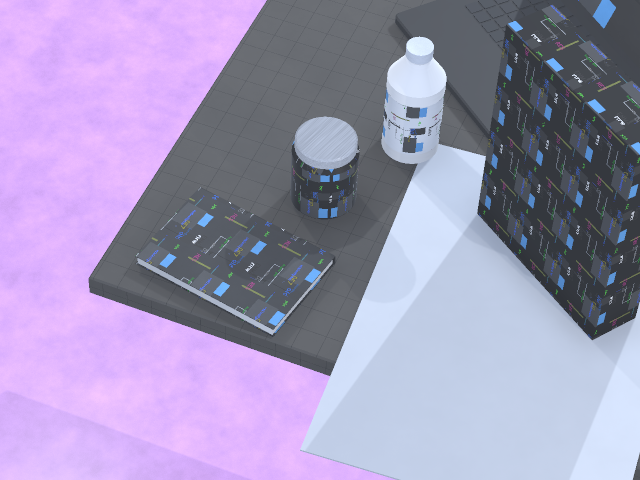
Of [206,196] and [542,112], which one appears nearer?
[542,112]

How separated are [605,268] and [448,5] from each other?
525mm

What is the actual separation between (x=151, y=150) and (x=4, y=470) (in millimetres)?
657

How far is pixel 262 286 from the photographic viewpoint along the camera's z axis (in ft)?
6.256

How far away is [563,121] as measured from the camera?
176.3cm

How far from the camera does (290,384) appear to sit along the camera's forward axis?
105.69 inches

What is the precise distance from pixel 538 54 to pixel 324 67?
44.2 cm

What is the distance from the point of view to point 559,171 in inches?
71.19

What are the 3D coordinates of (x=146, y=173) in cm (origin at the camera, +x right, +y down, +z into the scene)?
(-28.5, -10.9, 295.1)

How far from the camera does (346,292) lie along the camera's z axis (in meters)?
1.923

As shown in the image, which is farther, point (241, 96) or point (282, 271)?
point (241, 96)

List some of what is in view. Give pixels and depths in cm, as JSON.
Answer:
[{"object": "book", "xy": [236, 261], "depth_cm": 192.8}, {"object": "bottle", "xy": [414, 104], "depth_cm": 197.4}]

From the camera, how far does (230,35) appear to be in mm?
3173

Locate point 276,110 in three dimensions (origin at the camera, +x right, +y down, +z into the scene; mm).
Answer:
(-51, -151, 2096)

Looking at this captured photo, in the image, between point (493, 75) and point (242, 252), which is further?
point (493, 75)

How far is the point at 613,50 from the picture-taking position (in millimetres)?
2162

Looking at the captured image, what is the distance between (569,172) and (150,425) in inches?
40.50

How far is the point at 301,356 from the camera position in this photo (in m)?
1.876
